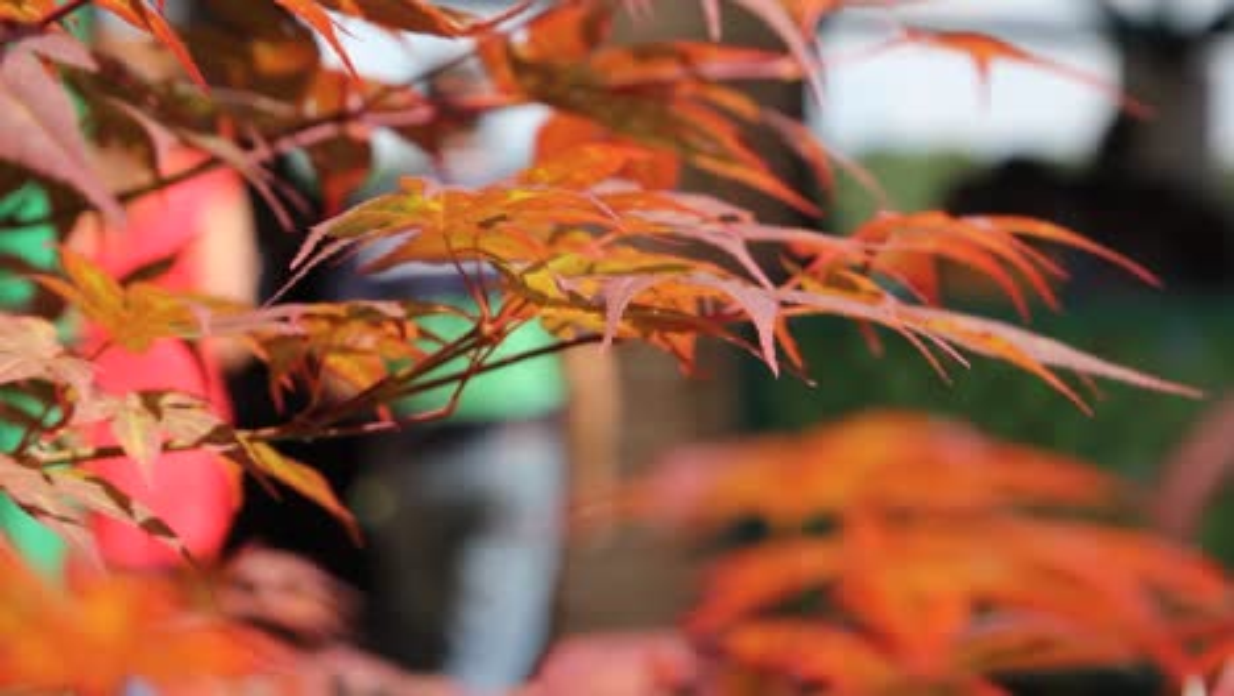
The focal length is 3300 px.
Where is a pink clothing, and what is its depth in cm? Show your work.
Pixel: (164, 367)
Endpoints: (164, 562), (185, 156)
Apparent size = √((185 - 164)² + (562 - 156)²) = 407 px
Actual size ≈ 58.0 cm
Distance = focal length × actual size / apparent size = 3300 × 58.0 / 407 = 470.3 cm
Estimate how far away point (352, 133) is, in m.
3.048
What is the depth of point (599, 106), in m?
2.932
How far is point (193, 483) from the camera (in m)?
4.678
